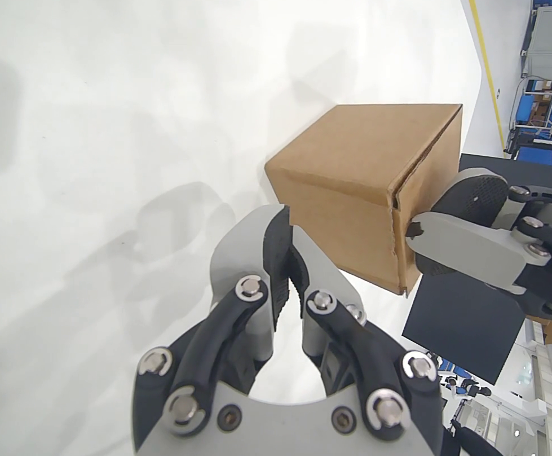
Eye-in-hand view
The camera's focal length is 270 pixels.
Input: Identify whichever of the spot at (x=521, y=356) and the spot at (x=337, y=146) lies farther from the camera.
Output: When the spot at (x=521, y=356) and the spot at (x=337, y=146) are compared by camera distance, the farther is the spot at (x=521, y=356).
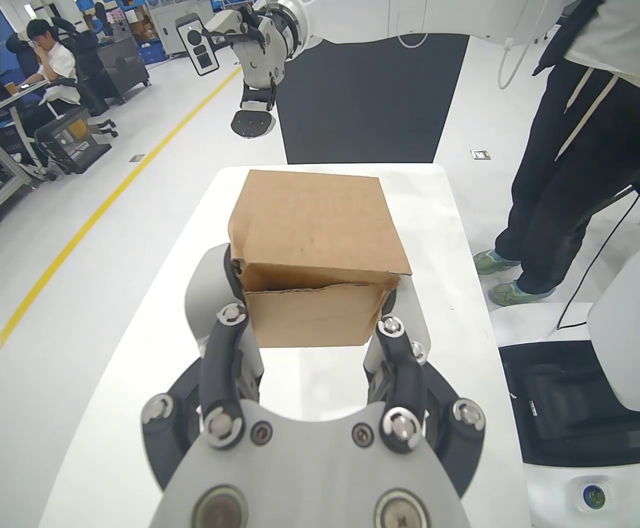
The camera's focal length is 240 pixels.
Input: Identify whichever of the black mat at (x=371, y=99) and the carton at (x=313, y=249) lies farther from the camera.
Output: When the black mat at (x=371, y=99) and the carton at (x=313, y=249) are compared by camera distance, the farther is the black mat.
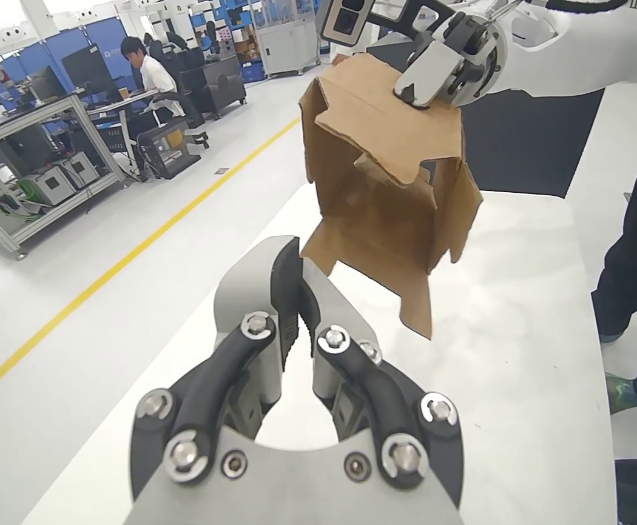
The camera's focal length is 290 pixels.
Input: Identify whichever of the spot at (x=534, y=442) and the spot at (x=262, y=348) lies farther from the camera.
Output: When the spot at (x=534, y=442) and the spot at (x=262, y=348) are compared by camera distance, the farther is the spot at (x=534, y=442).
